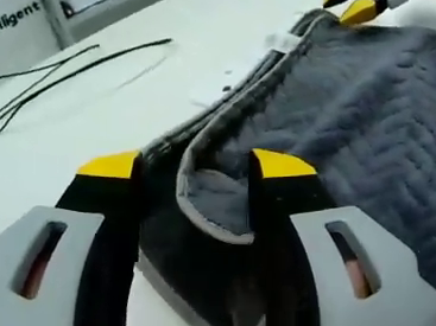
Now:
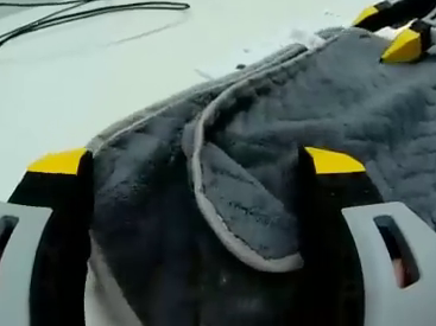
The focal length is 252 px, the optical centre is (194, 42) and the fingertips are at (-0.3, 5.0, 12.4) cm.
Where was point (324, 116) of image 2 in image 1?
[303, 118]
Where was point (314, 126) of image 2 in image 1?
[293, 124]
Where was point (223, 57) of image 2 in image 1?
[211, 80]
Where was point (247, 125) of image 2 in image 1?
[239, 141]
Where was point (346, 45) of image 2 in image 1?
[317, 42]
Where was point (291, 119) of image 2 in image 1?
[275, 127]
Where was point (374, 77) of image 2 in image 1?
[343, 69]
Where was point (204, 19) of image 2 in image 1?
[189, 46]
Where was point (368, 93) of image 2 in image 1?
[339, 86]
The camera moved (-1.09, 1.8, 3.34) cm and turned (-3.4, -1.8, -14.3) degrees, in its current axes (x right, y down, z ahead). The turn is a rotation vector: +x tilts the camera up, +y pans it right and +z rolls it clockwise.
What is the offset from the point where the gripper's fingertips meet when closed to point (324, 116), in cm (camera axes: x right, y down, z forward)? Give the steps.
Match in image 1: (303, 118)
Lens distortion: too large to triangulate
Estimated depth ≈ 14.5 cm
Right of the camera ≈ 8.6 cm
Down from the camera ≈ 4.9 cm
From the fingertips = (right, down, depth) − fingertips = (8.6, 4.9, 14.5) − (-0.3, 5.0, 12.4) = (8.9, -0.1, 2.1) cm
Between the fingers? no
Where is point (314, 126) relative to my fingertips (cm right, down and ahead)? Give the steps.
Match in image 1: (293, 124)
Lens distortion: too large to triangulate
Estimated depth ≈ 13.5 cm
Right of the camera ≈ 7.3 cm
Down from the camera ≈ 5.1 cm
From the fingertips = (right, down, depth) − fingertips = (7.3, 5.1, 13.5) − (-0.3, 5.0, 12.4) = (7.6, 0.1, 1.1) cm
Between the fingers? no
